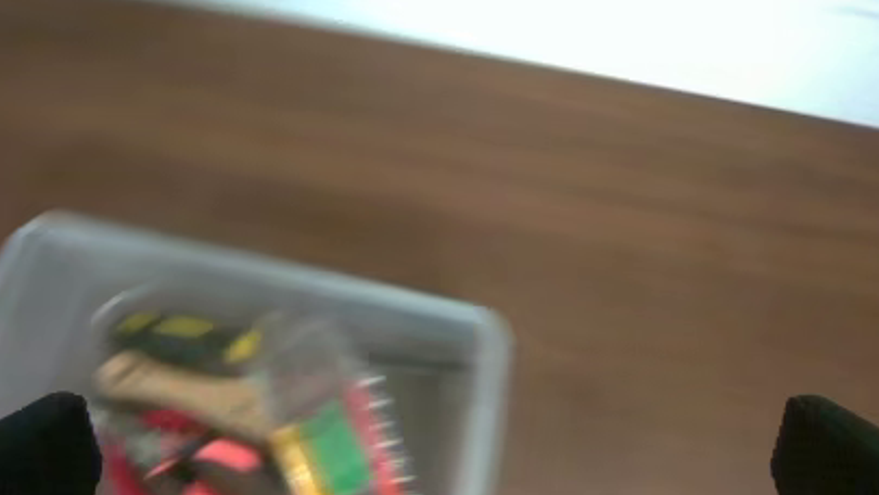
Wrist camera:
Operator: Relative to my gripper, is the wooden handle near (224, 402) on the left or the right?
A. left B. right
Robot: A
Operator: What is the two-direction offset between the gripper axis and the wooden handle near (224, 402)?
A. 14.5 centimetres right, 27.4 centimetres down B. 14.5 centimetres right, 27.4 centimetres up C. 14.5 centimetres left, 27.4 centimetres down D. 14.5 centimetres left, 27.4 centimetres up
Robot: C
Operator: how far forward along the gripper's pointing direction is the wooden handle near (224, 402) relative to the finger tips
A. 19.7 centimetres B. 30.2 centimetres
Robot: B
